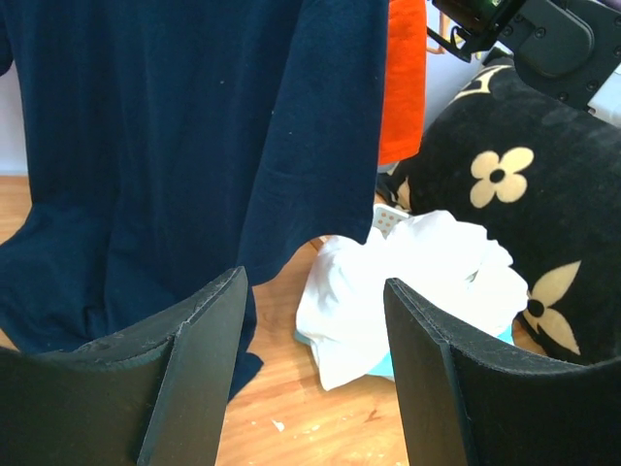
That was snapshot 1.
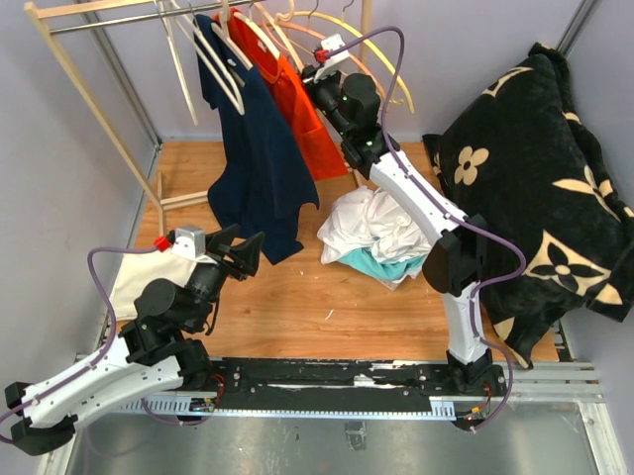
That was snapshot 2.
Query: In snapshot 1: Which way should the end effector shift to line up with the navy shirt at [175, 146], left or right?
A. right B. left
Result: B.
